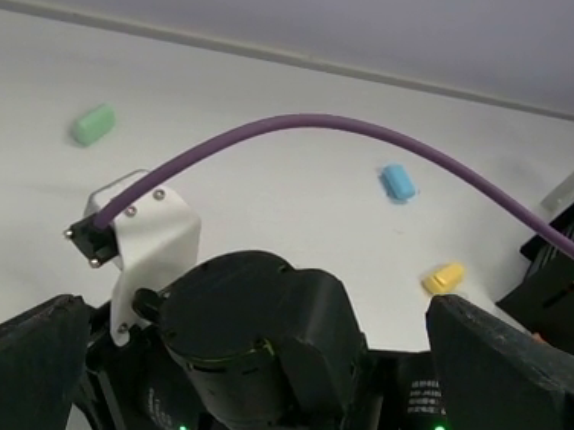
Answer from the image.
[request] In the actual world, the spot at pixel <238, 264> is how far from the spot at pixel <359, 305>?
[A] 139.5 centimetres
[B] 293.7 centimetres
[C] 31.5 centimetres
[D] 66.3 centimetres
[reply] C
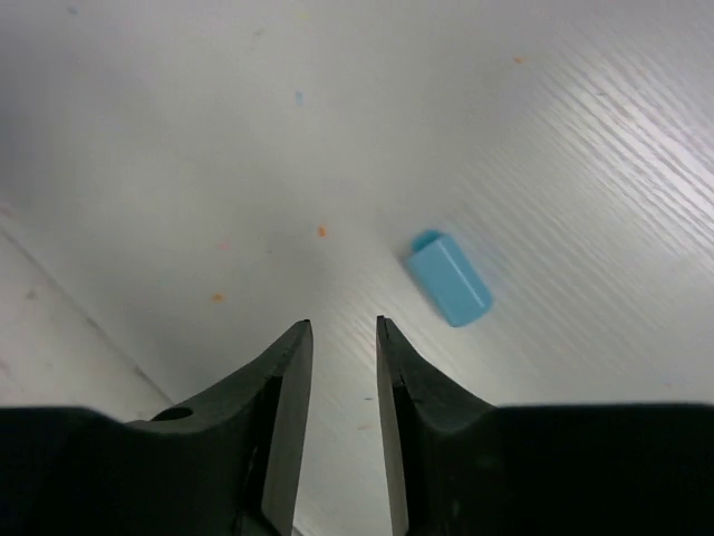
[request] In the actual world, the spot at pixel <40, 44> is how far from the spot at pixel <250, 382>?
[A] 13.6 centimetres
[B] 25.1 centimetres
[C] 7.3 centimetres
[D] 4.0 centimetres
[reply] B
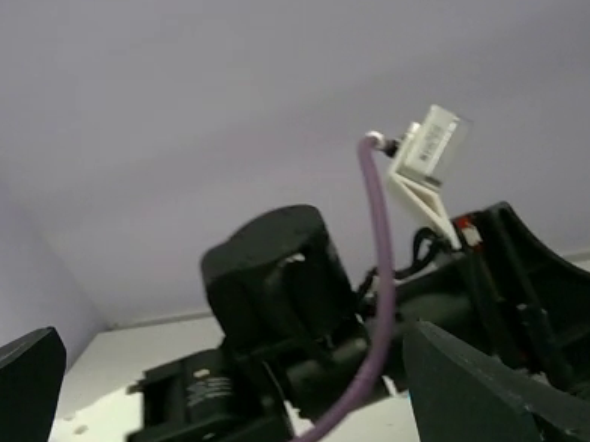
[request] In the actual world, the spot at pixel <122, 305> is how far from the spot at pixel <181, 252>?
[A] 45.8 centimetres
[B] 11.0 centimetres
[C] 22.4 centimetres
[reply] C
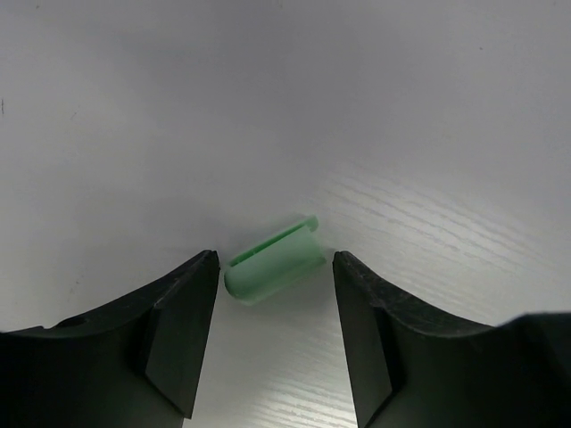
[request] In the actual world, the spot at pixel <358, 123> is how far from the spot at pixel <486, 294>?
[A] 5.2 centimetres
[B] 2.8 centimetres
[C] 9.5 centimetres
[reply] C
